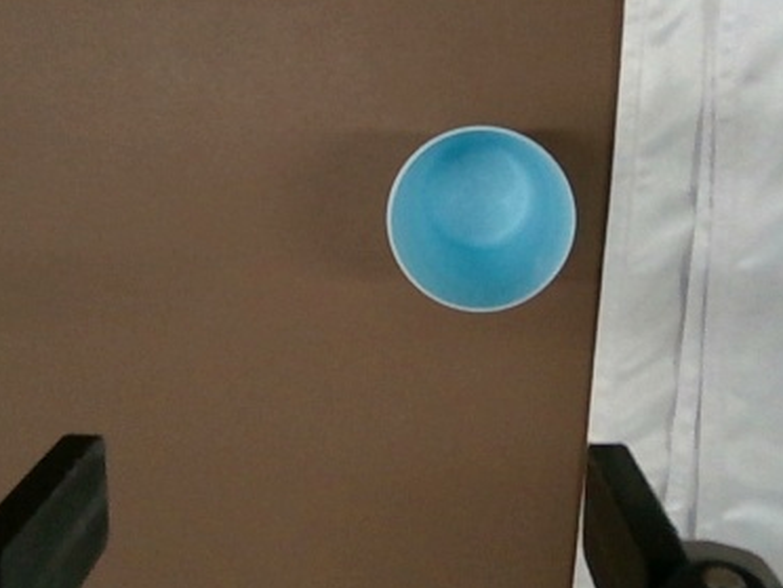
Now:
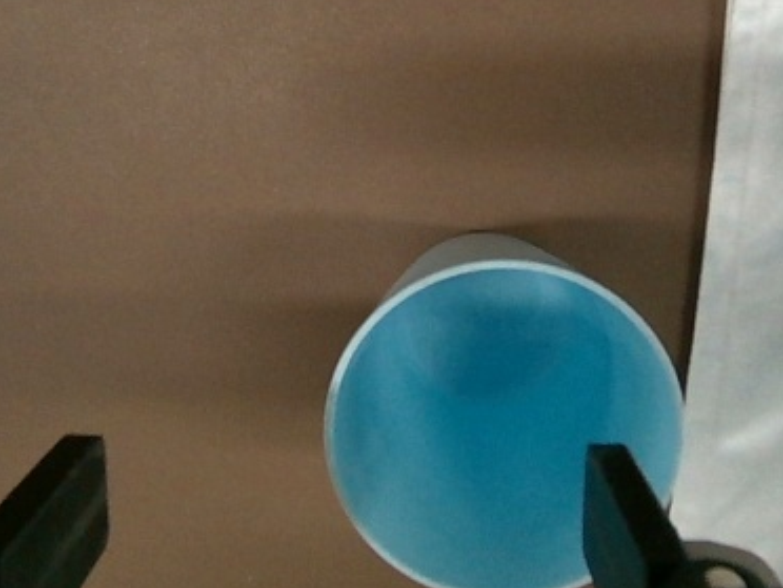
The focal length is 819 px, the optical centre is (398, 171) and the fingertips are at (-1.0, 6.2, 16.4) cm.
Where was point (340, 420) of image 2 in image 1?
[392, 215]
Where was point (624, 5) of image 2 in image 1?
out of view
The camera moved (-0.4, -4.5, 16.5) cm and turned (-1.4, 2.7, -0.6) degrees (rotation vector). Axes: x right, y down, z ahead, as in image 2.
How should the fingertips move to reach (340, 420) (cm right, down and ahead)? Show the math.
In image 1: (392, 215)
Lens distortion: small
Without the rotation = (392, 215) rotated by (1.4, -2.7, 0.6) degrees = (353, 195)
Parallax in y = 195 - 420 = -225 px
Pixels from centre = 195 - 171 = 24 px
Depth = (focal length × move down - pixels from centre × move ahead) / parallax = (819 × (-4.5) - 24 × 16.5) / (-225) = (-3685.5 - 396) / (-225) = -4081.5 / (-225) = 18.1 cm
Right of the camera = (x - centre x) × depth / focal length = (340 - 398) × 18.1 / 819 = -1.3 cm
Down from the camera = (y - centre y) × depth / focal length = (420 - 171) × 18.1 / 819 = 5.5 cm
Offset = (right, down, depth) - fingertips = (-1.3, 5.5, 18.1) - (-1.0, 6.2, 16.4) = (-0.3, -0.7, 1.7) cm
Is that point where the fingertips would close? no
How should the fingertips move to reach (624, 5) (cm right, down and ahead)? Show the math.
In image 1: out of view, so can't triangulate
Estimated depth ≈ 24.2 cm
Right of the camera = (x - centre x) × depth / focal length = (624 - 398) × 24.2 / 819 = 6.7 cm
Down from the camera = (y - centre y) × depth / focal length = (5 - 171) × 24.2 / 819 = -4.9 cm
Offset = (right, down, depth) - fingertips = (6.7, -4.9, 24.2) - (-1.0, 6.2, 16.4) = (7.7, -11.1, 7.8) cm
Is that point where the fingertips would close? no
